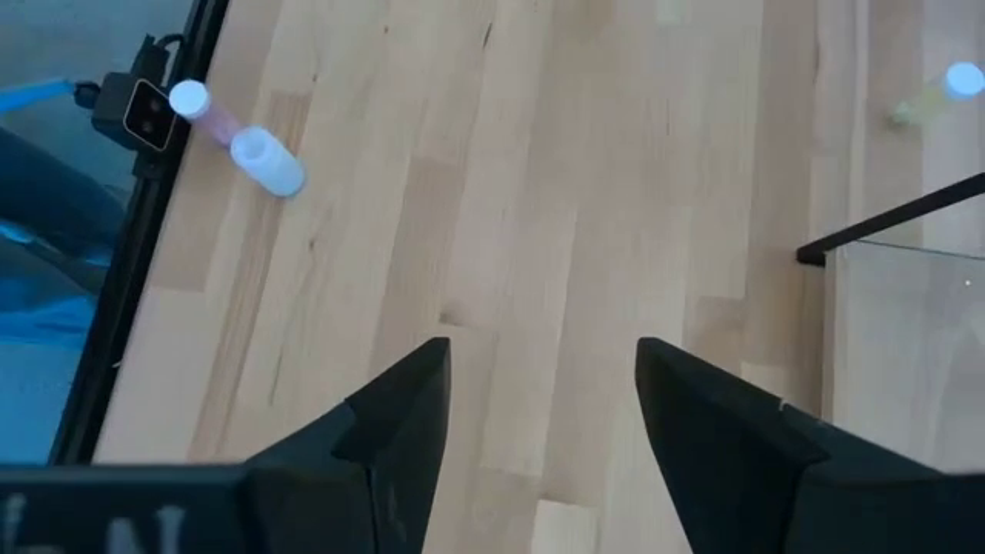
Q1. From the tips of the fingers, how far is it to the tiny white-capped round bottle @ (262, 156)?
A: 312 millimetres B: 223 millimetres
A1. A

